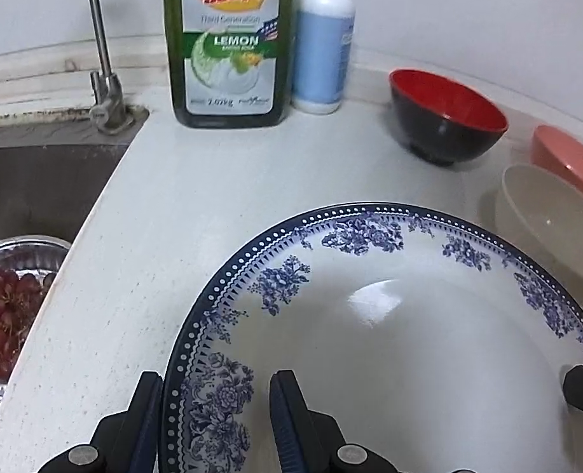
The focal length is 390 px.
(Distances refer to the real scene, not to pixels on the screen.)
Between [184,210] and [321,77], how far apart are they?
0.202 m

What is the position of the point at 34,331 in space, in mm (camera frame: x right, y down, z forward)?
(-144, 52, 181)

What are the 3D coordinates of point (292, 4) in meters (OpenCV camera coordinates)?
(0.010, -0.197, 0.291)

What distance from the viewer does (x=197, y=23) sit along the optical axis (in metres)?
0.274

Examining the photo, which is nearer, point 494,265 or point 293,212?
point 494,265

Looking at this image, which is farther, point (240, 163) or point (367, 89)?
point (367, 89)

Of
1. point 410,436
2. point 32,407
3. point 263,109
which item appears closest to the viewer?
point 410,436

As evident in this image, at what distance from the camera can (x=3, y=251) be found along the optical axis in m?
0.397

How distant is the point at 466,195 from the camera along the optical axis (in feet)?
1.088

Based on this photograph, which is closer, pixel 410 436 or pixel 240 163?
pixel 410 436

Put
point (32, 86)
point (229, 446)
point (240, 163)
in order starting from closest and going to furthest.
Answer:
point (229, 446)
point (240, 163)
point (32, 86)

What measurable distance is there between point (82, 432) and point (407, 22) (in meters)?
0.472

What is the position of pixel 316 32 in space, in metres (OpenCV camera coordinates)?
(0.030, -0.190, 0.330)

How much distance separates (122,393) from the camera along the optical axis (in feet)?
0.548

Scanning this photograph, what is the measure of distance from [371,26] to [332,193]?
23.1 cm

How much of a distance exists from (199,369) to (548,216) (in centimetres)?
32.9

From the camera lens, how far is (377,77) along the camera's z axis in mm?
420

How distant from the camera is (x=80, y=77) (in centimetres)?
40.3

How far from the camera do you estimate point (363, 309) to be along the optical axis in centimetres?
15.5

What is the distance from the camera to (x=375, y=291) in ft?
0.530

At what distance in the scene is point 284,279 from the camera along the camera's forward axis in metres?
0.149

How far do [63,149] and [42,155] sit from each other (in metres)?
0.030

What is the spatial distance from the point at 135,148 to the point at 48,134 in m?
0.140
